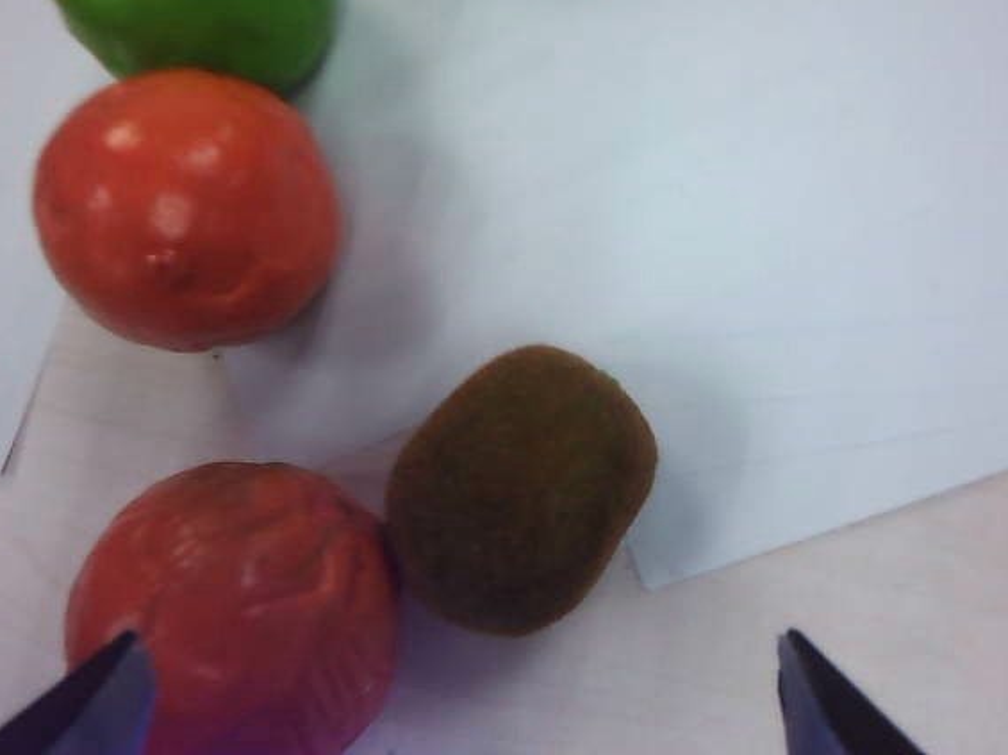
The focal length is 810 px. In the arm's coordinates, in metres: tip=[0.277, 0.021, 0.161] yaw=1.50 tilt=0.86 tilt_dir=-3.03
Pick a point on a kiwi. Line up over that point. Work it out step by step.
Kiwi: pixel (521, 488)
Going straight down, the gripper lands at: (612, 598)
Gap right in the image ≈ -0.013 m
Gap up in the image ≈ 0.025 m
Image right, in the arm's axes = (cos(yaw), sin(yaw)) = (cos(1.50), sin(1.50)) = (0.071, 0.997)
Image up, in the arm's axes = (-sin(yaw), cos(yaw)) = (-0.997, 0.071)
Move = gap right × image right + gap up × image up = -0.013 × (0.071, 0.997) + 0.025 × (-0.997, 0.071) = (-0.026, -0.011) m
New position = tip + move = (0.277, 0.021) + (-0.026, -0.011) = (0.251, 0.010) m
Length of the move = √((-0.026)² + (-0.011)²) = 0.028 m
Lined up before the move (within 0.02 m)? 0.028 ≥ 0.02, so no
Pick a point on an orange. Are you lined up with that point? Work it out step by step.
Orange: pixel (232, 602)
Going straight down, the gripper lands at: (612, 598)
Gap right in the image ≈ -0.069 m
Gap up in the image ≈ 0.000 m
Image right, in the arm's axes = (cos(yaw), sin(yaw)) = (cos(1.50), sin(1.50)) = (0.071, 0.997)
Image up, in the arm's axes = (-sin(yaw), cos(yaw)) = (-0.997, 0.071)
Move = gap right × image right + gap up × image up = -0.069 × (0.071, 0.997) + 0.000 × (-0.997, 0.071) = (-0.005, -0.069) m
New position = tip + move = (0.277, 0.021) + (-0.005, -0.069) = (0.272, -0.048) m
Length of the move = √((-0.005)² + (-0.069)²) = 0.069 m
Lined up (within 0.02 m)? 0.069 ≥ 0.02, so no
